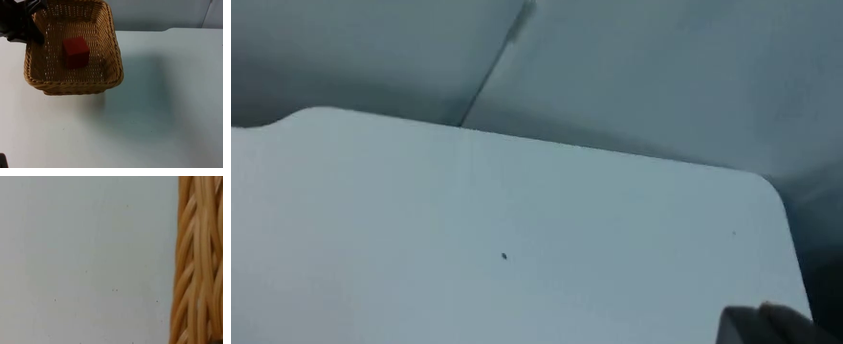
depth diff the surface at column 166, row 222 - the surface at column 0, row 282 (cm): 5.9
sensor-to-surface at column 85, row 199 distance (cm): 25.4
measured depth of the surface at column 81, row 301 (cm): 24.8
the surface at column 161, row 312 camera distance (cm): 27.8
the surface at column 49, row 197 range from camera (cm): 24.2
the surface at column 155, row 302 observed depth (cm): 27.6
